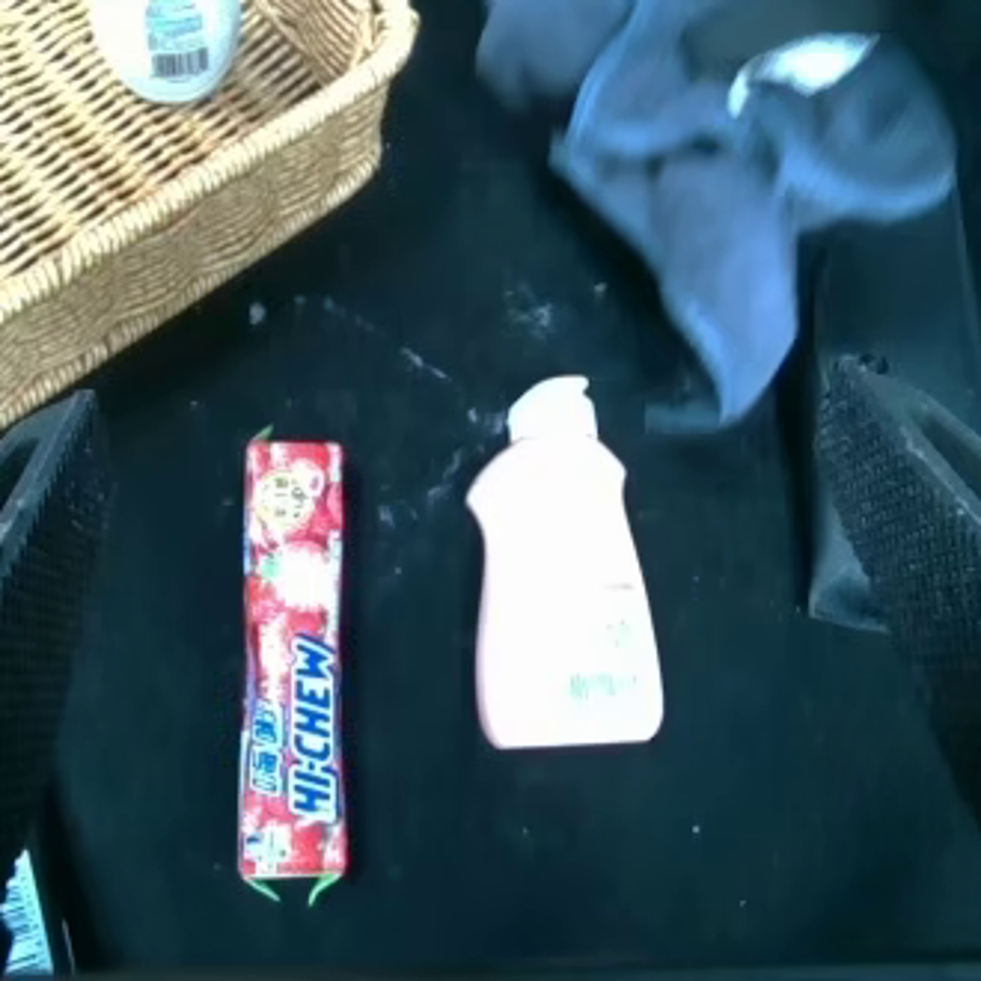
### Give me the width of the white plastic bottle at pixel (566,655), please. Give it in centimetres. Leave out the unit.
4.6

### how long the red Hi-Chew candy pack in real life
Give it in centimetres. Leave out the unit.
12.6

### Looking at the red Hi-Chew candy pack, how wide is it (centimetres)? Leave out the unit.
2.6

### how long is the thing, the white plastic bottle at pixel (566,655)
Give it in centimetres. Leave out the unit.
11.3

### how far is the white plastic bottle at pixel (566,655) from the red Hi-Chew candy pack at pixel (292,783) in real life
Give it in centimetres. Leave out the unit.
8.6

